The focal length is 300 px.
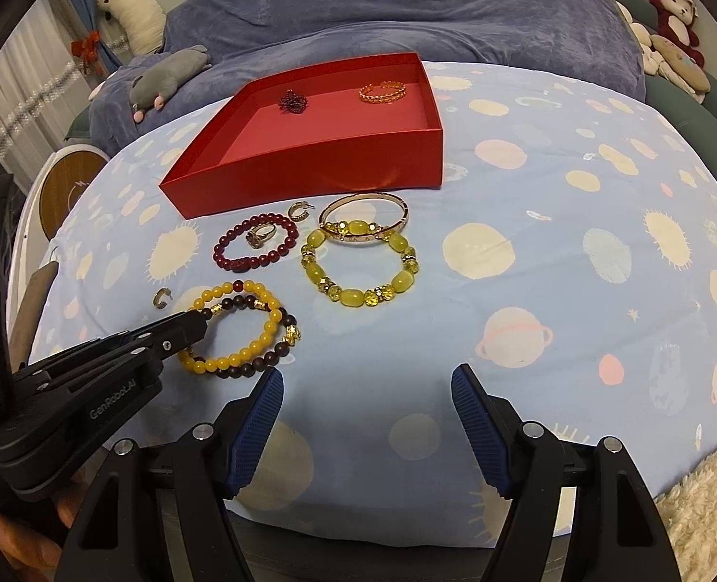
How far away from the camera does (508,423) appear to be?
0.076 metres

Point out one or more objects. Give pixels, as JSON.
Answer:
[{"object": "dark bead bracelet", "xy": [267, 358]}]

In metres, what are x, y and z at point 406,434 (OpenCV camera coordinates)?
(0.022, 0.068, 0.129)

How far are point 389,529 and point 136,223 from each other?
1.260ft

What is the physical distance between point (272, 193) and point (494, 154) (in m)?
0.191

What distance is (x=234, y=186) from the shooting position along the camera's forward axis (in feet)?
0.707

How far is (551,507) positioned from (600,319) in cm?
14.0

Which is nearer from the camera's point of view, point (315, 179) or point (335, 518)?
point (335, 518)

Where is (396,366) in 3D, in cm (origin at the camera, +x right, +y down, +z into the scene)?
(1.9, 3.8, 14.8)

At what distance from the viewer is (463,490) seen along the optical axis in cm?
10.9

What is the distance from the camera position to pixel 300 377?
154 mm

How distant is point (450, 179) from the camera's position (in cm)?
21.2

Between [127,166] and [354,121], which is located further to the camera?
[127,166]

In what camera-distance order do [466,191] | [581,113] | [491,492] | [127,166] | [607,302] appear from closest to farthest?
[491,492]
[607,302]
[466,191]
[581,113]
[127,166]

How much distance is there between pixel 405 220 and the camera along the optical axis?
190mm

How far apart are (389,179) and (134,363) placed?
0.192 metres

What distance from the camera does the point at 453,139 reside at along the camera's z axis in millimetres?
241

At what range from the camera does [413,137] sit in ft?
0.562
